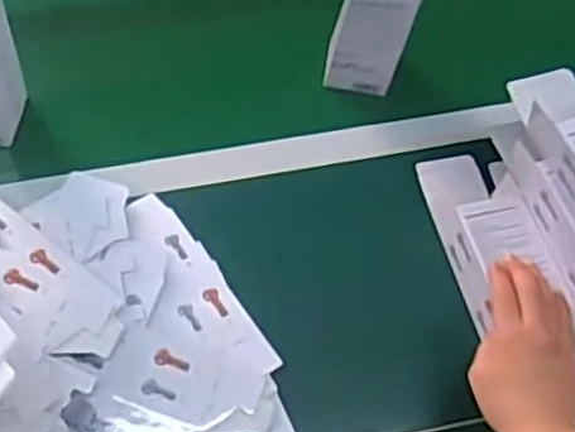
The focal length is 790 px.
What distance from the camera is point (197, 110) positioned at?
1436 millimetres

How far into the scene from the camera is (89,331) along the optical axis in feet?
2.31

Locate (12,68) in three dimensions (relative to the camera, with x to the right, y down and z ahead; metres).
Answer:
(-0.280, -0.149, 0.780)

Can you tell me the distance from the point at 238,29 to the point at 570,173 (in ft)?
2.57

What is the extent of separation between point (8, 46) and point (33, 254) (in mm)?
208

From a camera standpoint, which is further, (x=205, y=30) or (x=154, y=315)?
(x=205, y=30)

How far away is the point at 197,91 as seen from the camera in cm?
141.9

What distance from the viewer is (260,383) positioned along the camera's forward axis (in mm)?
727

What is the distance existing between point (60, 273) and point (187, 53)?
733 mm

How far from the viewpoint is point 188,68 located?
138.5 cm

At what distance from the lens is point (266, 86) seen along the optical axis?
141.9 centimetres

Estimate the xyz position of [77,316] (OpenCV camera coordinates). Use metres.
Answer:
(-0.190, 0.091, 0.704)

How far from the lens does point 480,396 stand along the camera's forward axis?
710 mm

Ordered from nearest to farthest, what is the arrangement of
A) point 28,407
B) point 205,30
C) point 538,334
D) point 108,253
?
point 28,407
point 538,334
point 108,253
point 205,30

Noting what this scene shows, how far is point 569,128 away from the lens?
0.67m

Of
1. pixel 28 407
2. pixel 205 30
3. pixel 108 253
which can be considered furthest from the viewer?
pixel 205 30

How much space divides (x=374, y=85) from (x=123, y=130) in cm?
64.5

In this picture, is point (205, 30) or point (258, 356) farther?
point (205, 30)

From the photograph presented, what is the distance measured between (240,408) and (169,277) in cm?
14.4

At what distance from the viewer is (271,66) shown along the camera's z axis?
1392 mm

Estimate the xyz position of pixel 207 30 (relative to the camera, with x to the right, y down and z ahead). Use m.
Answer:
(-0.138, -0.316, 1.349)

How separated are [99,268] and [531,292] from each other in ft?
1.29

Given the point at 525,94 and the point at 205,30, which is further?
the point at 205,30
